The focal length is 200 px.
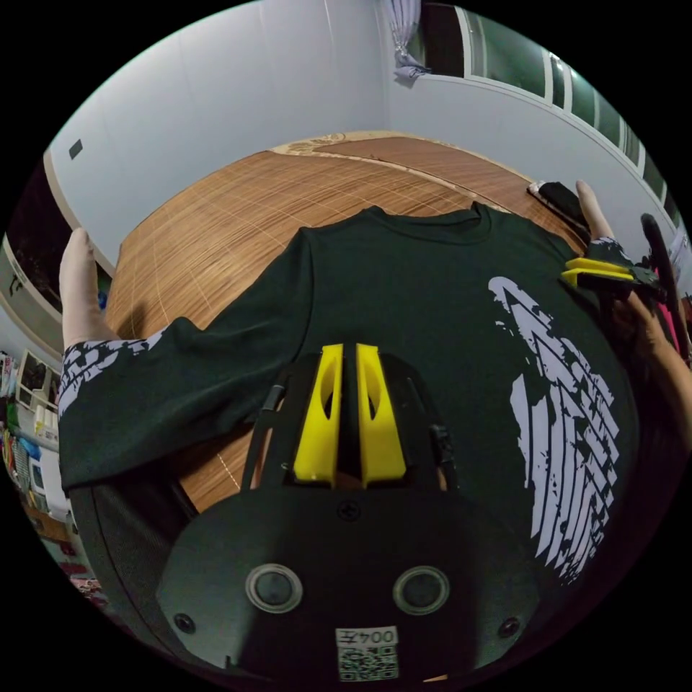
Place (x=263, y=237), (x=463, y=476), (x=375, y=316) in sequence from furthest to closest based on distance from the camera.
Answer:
1. (x=263, y=237)
2. (x=375, y=316)
3. (x=463, y=476)

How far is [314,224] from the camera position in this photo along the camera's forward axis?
299mm

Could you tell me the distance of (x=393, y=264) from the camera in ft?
0.79

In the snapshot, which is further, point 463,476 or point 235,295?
point 235,295

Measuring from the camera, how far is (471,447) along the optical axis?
149mm

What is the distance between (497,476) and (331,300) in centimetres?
24.3

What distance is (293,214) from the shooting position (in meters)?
0.32

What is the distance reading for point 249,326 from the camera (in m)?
0.21

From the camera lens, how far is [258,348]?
192 mm

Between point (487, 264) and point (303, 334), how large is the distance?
0.890ft

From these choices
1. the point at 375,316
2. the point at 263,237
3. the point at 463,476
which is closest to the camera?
the point at 463,476

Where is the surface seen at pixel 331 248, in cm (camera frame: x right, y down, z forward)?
(-2.5, -14.0, 25.3)

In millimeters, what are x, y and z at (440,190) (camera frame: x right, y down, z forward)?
(207, -372, 352)

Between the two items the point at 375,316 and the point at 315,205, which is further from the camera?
the point at 315,205

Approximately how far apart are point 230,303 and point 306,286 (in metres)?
0.11

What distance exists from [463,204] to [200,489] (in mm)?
623

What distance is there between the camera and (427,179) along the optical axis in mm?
383

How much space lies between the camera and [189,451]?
15.8 centimetres

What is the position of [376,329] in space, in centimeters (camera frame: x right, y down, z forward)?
(2.6, -2.3, 20.0)

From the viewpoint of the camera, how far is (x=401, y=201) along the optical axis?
32.3 cm

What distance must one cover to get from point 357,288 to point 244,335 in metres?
0.13

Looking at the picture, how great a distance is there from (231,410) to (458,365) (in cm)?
20.7

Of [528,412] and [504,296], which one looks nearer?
[528,412]
